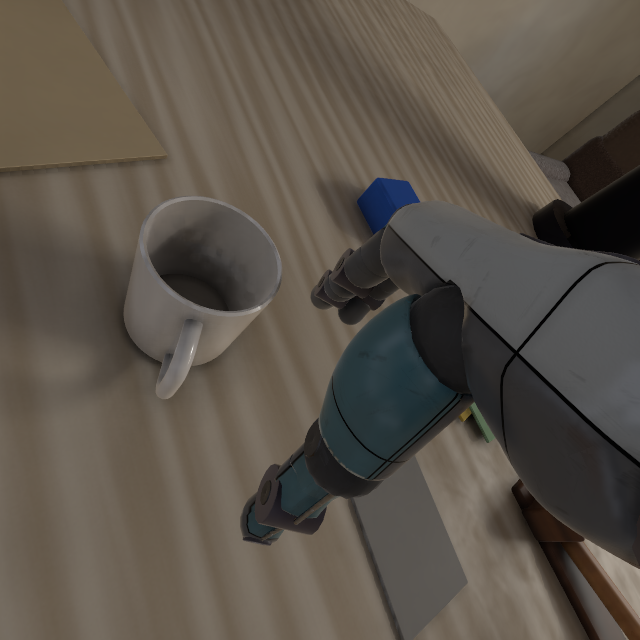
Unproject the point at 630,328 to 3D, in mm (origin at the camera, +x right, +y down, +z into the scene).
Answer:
(53, 1, 62)

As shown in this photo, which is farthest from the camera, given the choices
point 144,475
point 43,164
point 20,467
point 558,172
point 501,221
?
point 558,172

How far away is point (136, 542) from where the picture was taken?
8.71 inches

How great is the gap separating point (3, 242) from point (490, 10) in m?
2.927

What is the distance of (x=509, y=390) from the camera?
0.073m

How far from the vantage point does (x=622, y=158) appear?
219.4cm

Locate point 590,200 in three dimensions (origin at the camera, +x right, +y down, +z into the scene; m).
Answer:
(0.609, -0.269, 0.822)

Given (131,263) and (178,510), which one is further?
(131,263)

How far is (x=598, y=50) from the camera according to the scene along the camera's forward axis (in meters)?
2.984

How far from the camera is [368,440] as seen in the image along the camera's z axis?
10.6cm

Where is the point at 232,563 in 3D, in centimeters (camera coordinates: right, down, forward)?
(-5.8, 16.2, 24.3)

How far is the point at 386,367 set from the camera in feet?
0.323

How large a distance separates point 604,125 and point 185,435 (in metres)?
5.229

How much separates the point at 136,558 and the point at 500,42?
3295 mm

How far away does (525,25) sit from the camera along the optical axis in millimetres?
2415

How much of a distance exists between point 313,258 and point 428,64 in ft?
3.052

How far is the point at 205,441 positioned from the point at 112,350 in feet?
0.307

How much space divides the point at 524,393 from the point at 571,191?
9.589 feet

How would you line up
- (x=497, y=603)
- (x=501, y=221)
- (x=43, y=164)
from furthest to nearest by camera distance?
(x=501, y=221)
(x=497, y=603)
(x=43, y=164)

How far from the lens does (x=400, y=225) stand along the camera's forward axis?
0.455 feet

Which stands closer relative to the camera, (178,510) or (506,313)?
(506,313)

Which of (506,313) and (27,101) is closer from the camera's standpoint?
(506,313)

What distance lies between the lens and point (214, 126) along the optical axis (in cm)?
42.7
